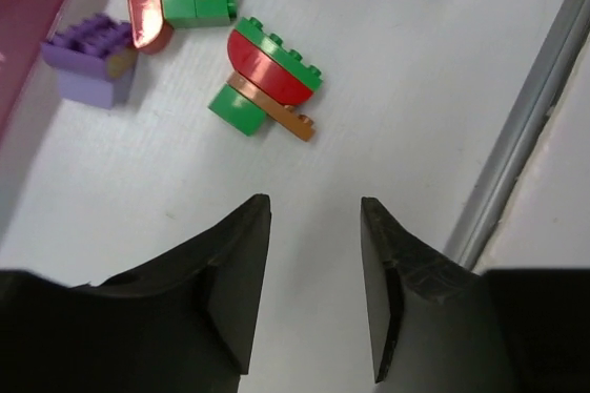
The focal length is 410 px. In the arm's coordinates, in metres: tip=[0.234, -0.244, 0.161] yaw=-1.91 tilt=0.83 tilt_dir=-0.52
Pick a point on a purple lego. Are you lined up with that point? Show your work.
Purple lego: pixel (95, 49)
Spot straight below the gripper: (281, 166)
Offset right in the image ≈ -0.104 m
Offset up in the image ≈ 0.069 m
Image right, in the arm's axes = (cos(yaw), sin(yaw)) = (cos(-1.91), sin(-1.91)) = (-0.333, -0.943)
Image up, in the arm's axes = (-sin(yaw), cos(yaw)) = (0.943, -0.333)
Move = offset right · image right + offset up · image up = -0.104 · (-0.333, -0.943) + 0.069 · (0.943, -0.333) = (0.100, 0.075) m
New position = tip + move = (0.234, -0.244) + (0.100, 0.075) = (0.334, -0.169) m
Length of the move = √(0.100² + 0.075²) = 0.125 m
Lined up (within 0.02 m)? 0.125 ≥ 0.02, so no
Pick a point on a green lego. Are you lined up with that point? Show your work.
Green lego: pixel (269, 44)
Spot straight below the gripper: (281, 166)
Offset right in the image ≈ -0.009 m
Offset up in the image ≈ 0.080 m
Image right, in the arm's axes = (cos(yaw), sin(yaw)) = (cos(-1.91), sin(-1.91)) = (-0.333, -0.943)
Image up, in the arm's axes = (-sin(yaw), cos(yaw)) = (0.943, -0.333)
Move = offset right · image right + offset up · image up = -0.009 · (-0.333, -0.943) + 0.080 · (0.943, -0.333) = (0.078, -0.018) m
New position = tip + move = (0.234, -0.244) + (0.078, -0.018) = (0.312, -0.262) m
Length of the move = √(0.078² + (-0.018)²) = 0.080 m
Lined up (within 0.02 m)? 0.080 ≥ 0.02, so no
